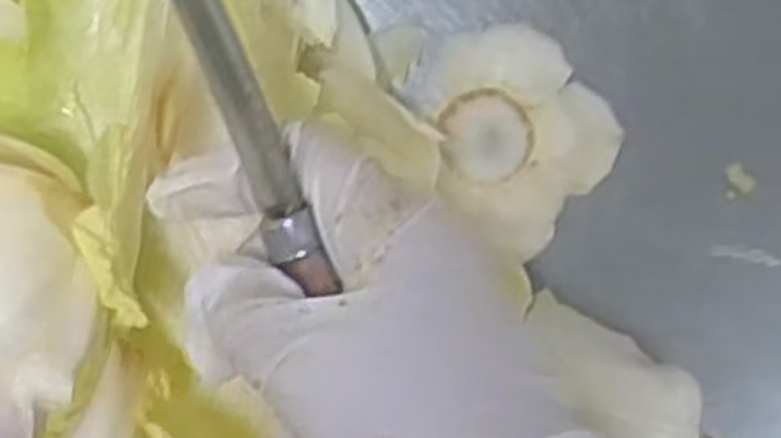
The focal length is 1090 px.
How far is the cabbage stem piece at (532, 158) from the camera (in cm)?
37.3
